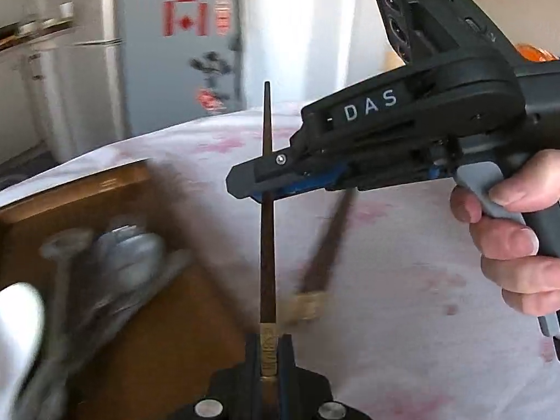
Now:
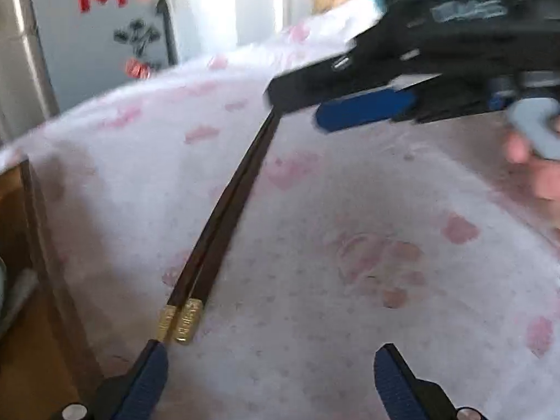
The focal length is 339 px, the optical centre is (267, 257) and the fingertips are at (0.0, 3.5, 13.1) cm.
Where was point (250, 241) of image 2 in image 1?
[349, 259]
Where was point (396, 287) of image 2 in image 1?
[451, 302]
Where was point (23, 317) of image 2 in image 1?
[174, 284]
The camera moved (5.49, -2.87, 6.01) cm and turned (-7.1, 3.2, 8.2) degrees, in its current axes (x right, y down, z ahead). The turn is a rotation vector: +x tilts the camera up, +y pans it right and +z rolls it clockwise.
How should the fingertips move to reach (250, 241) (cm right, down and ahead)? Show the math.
Match in image 1: (349, 259)
Lens distortion: small
Corrected for the turn = (349, 259) rotated by (7.1, -3.2, -8.2) degrees = (326, 207)
Disparity in x = 326 - 250 = 76 px
Pixels from centre = 326 - 267 = 59 px
Depth = (focal length * move right - pixels from centre * move ahead) / disparity = (339 * 5.49 - 59 * 6.01) / 76 = (1861.11 - 354.59) / 76 = 1506.52 / 76 = 19.8 cm
Right of the camera = (x - centre x) * depth / focal length = (250 - 267) * 19.8 / 339 = -1.0 cm
Down from the camera = (y - centre y) * depth / focal length = (241 - 257) * 19.8 / 339 = -0.9 cm
From the fingertips = (right, down, depth) - fingertips = (-1.0, -0.9, 19.8) - (0.0, 3.5, 13.1) = (-1.0, -4.4, 6.7) cm
Is that point where the fingertips would close? no
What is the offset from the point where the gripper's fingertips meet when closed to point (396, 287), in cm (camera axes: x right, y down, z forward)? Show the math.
Match in image 1: (451, 302)
Lens distortion: large, but it has little effect on this depth
Corrected for the turn = (451, 302) rotated by (7.1, -3.2, -8.2) degrees = (428, 235)
Disparity in y = 235 - 287 = -52 px
Pixels from centre = 235 - 257 = -22 px
Depth = (focal length * move down - pixels from centre * move ahead) / disparity = (339 * (-2.87) - (-22) * 6.01) / (-52) = (-972.93 - (-132.22)) / (-52) = -840.71 / (-52) = 16.2 cm
Right of the camera: about 6.5 cm
Down from the camera: about 1.6 cm
From the fingertips = (right, down, depth) - fingertips = (6.5, 1.6, 16.2) - (0.0, 3.5, 13.1) = (6.5, -1.9, 3.1) cm
Is that point where the fingertips would close? no
